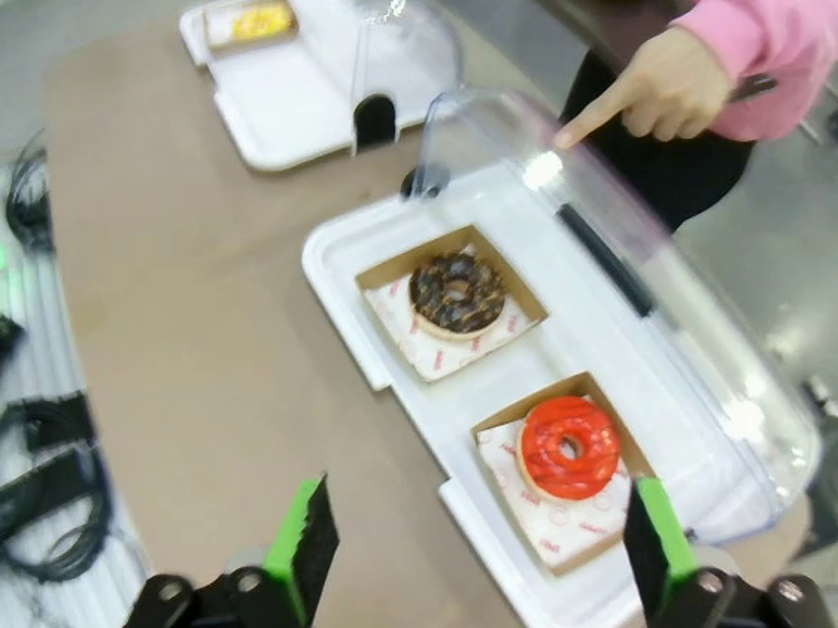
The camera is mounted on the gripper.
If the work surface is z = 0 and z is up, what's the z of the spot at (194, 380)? 0.0 centimeters
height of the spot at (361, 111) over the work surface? 6.5 centimeters
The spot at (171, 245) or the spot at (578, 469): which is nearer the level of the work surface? The spot at (171, 245)
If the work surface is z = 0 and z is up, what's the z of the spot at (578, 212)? 20.0 centimeters
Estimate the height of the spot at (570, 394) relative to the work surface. 2.3 centimeters
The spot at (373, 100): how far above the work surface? 7.6 centimeters
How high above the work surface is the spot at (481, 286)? 3.9 centimeters
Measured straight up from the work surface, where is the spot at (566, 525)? 1.7 centimeters
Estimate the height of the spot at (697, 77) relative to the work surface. 27.0 centimeters
